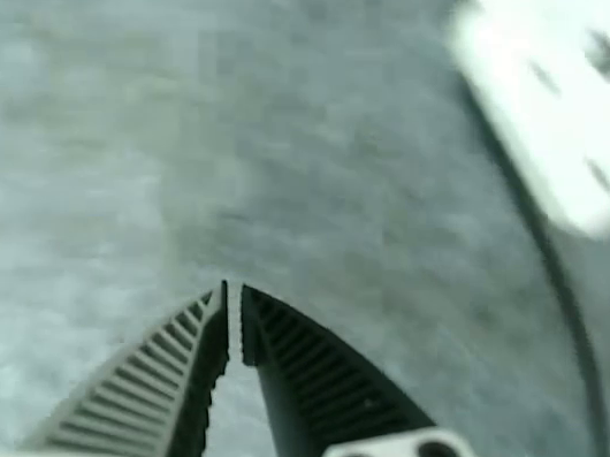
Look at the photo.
For this image, determine the depth of the surface at (145, 414). Report lengths in meters. Round it. Leave out the unit.
0.08
Where along the depth axis is the surface at (222, 408), counting from the camera (meters)? Round it. Leave out the unit.
0.14
Is the separation between the surface at (39, 43) and the camera under 0.067 m? True or false?
False.
What's the distance from my viewpoint to the surface at (71, 59) (meters)? Round it. Leave out the unit.
0.13
For this image, determine the depth of the surface at (84, 220). Report lengths in meters. Round it. Leave out the unit.
0.13
What's the 3D distance the surface at (348, 267) to the surface at (84, 220) (meters)? Round it. Leave out the unit.
0.07
